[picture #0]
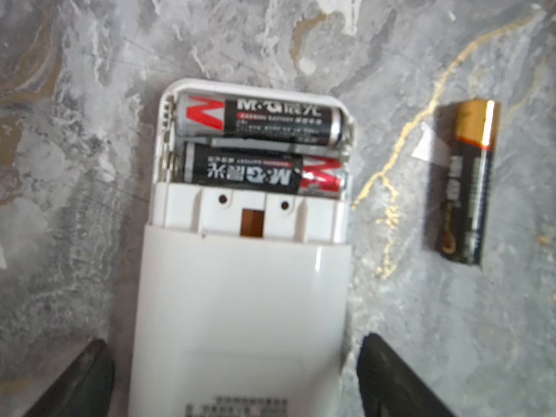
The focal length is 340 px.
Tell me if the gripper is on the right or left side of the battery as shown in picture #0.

left

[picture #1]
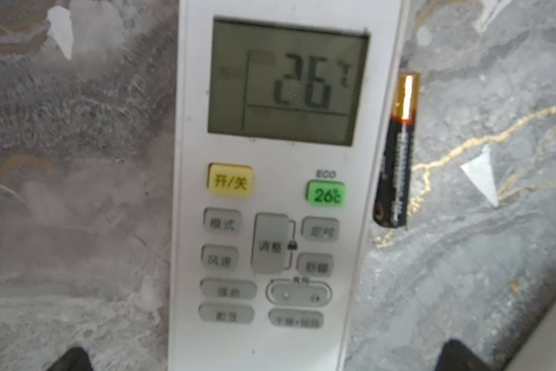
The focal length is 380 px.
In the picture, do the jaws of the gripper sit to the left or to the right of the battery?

left

